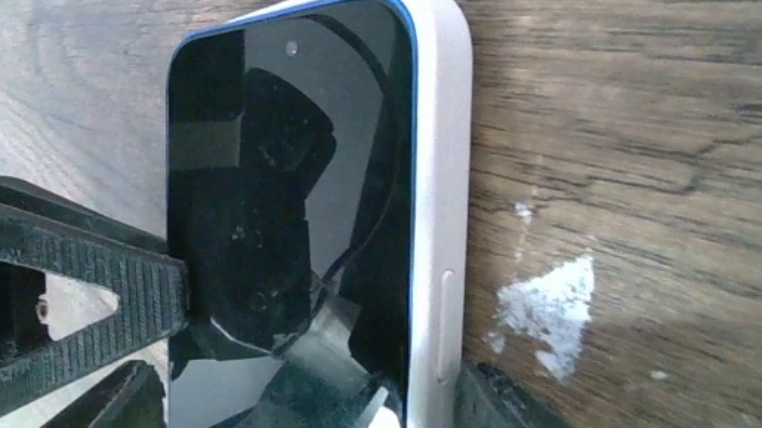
Q: How much more must the gripper move forward for its fingers to be level with the phone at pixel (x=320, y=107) (millimetres)?
A: 27
Q: In the gripper's camera frame: up or down to point at the phone?
A: up
Q: How far is the phone laterally from where the fingertips are (millimetres)? Positive means left.
A: -2
